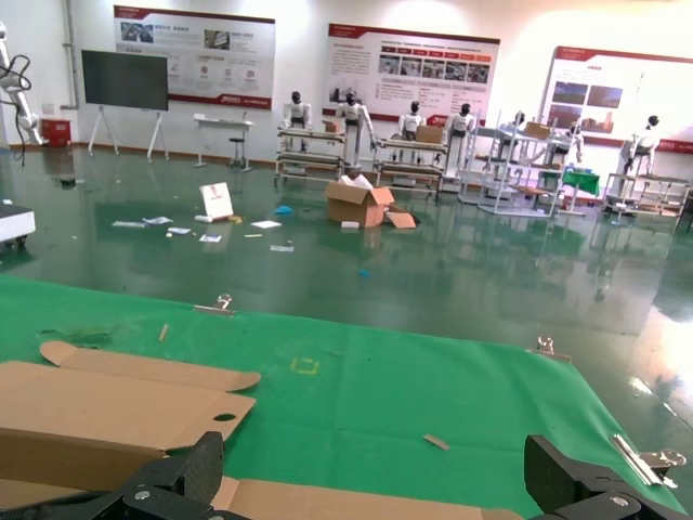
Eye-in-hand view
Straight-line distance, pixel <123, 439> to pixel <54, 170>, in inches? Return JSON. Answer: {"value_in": 209.6}
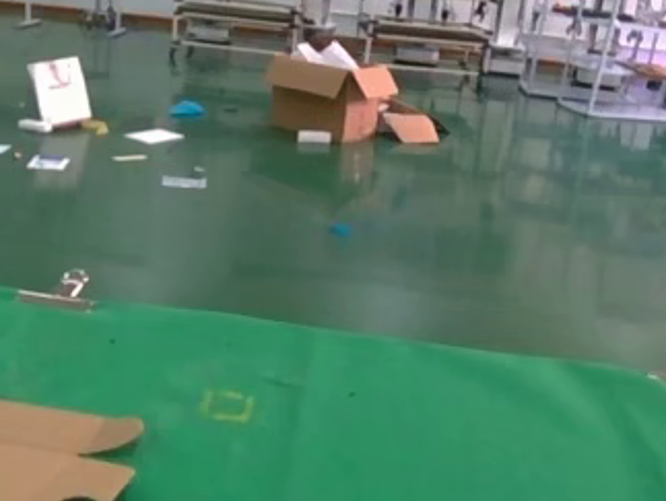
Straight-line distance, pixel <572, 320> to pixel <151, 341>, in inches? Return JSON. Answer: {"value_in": 82.8}
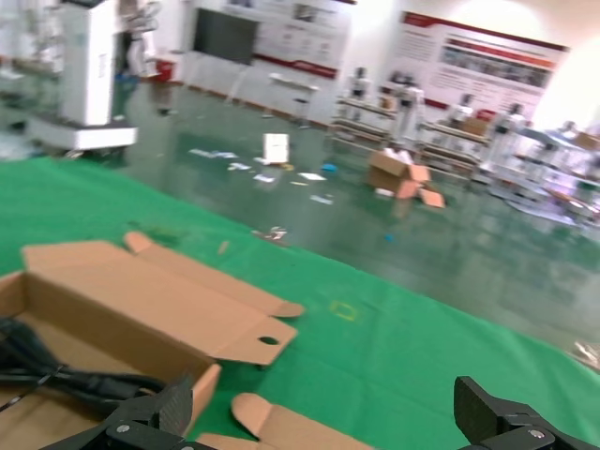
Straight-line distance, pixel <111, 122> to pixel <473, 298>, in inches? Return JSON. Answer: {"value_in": 116.4}
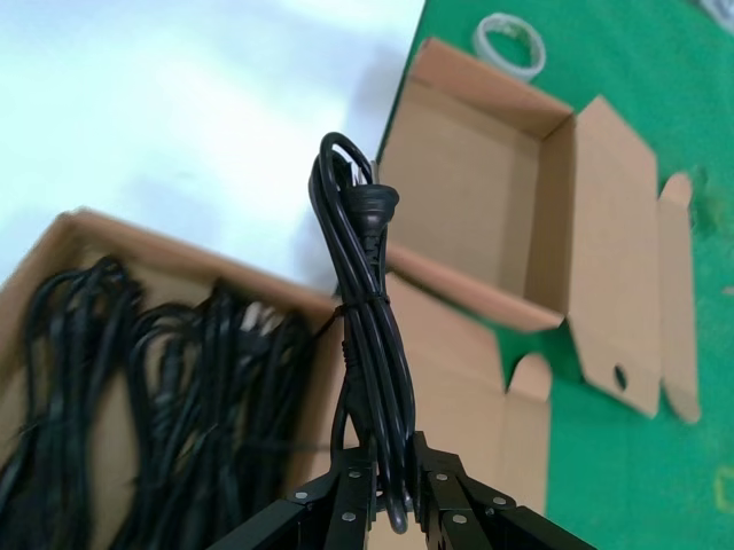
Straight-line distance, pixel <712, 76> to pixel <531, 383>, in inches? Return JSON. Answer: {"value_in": 24.8}
